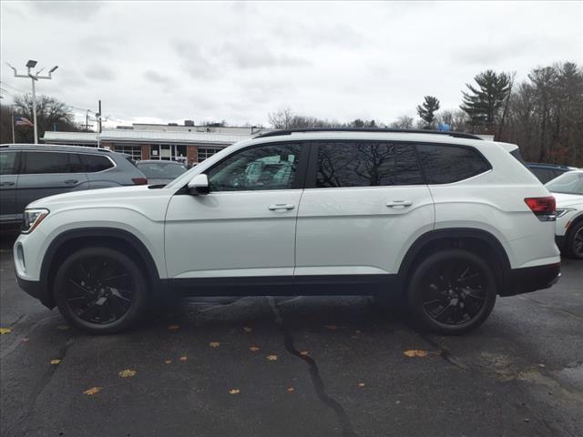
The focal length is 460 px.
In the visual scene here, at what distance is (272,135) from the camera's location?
4.34 meters

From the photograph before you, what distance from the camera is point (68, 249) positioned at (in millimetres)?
4195

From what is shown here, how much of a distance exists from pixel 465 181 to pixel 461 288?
987mm

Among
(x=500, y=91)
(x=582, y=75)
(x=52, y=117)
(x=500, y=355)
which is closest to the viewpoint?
(x=500, y=355)

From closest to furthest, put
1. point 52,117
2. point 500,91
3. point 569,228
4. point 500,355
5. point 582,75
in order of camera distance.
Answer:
point 500,355
point 569,228
point 582,75
point 500,91
point 52,117

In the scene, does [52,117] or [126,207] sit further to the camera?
[52,117]

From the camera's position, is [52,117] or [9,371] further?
[52,117]

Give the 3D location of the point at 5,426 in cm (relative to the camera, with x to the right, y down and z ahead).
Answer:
(-176, 128, 281)

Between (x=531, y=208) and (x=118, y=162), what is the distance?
7409 mm

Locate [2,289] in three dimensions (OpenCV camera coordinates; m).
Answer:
(-3.70, 0.91, 5.82)

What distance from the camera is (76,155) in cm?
867

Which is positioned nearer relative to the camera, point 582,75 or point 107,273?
point 107,273

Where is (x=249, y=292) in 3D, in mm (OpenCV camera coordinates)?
(-385, 675, 4145)

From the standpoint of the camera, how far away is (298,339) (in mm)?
4195

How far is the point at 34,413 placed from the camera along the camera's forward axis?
296 cm

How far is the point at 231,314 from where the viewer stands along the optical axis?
193 inches

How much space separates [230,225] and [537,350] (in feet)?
9.60

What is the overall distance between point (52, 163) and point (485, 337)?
7.86 meters

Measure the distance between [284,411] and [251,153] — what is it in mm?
2275

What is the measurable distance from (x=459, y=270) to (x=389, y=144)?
1.34 meters

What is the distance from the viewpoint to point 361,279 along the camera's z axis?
409cm

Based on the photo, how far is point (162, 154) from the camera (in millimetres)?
46531

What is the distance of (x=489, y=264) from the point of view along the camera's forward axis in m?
4.25
